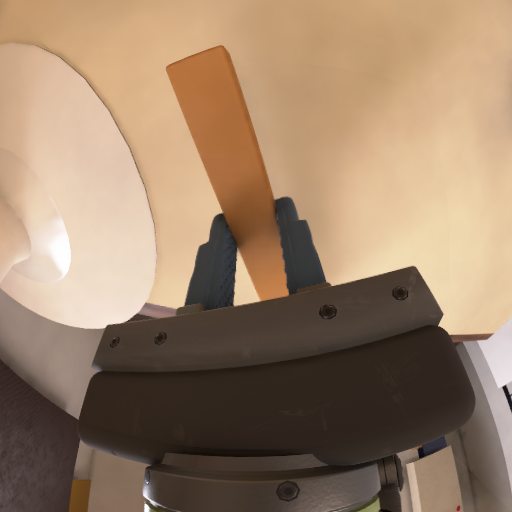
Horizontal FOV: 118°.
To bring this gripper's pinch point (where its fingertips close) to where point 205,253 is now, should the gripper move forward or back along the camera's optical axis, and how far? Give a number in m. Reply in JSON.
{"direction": "back", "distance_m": 0.033}

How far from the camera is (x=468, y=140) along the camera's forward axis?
0.522ft

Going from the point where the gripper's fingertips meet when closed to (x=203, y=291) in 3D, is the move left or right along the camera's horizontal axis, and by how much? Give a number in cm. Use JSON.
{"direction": "left", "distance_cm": 2.1}

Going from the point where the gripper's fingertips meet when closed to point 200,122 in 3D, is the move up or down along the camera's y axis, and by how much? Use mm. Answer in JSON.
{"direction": "up", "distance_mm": 38}

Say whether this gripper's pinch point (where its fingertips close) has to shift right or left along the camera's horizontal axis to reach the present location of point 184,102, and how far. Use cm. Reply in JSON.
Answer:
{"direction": "left", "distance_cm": 3.2}

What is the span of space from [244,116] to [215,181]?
3.6 centimetres

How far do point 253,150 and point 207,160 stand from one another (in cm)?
2.3

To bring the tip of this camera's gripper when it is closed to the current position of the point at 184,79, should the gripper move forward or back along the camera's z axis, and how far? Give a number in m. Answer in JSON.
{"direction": "back", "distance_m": 0.067}

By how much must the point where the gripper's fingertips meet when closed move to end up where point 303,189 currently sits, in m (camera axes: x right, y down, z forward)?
(0.041, -0.033, 0.050)

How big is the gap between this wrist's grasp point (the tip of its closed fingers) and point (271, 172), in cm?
6.1

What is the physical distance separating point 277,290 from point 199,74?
14.1cm

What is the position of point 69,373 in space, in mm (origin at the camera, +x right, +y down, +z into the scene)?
(-990, 624, 948)

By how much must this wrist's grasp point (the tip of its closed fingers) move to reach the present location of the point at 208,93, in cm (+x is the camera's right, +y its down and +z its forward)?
(-2.1, -4.8, -6.1)

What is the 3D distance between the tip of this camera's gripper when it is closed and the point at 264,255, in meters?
0.024

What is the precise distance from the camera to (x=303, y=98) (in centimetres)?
15.4

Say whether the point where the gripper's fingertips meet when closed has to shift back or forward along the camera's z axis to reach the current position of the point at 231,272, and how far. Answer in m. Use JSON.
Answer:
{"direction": "back", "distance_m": 0.029}

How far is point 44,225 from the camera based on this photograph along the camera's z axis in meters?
0.205

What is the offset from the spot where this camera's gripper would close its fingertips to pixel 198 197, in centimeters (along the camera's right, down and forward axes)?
(-5.0, -2.7, 5.4)

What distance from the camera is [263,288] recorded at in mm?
171

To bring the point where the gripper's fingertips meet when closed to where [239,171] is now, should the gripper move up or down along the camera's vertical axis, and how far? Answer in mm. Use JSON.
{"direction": "up", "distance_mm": 18}
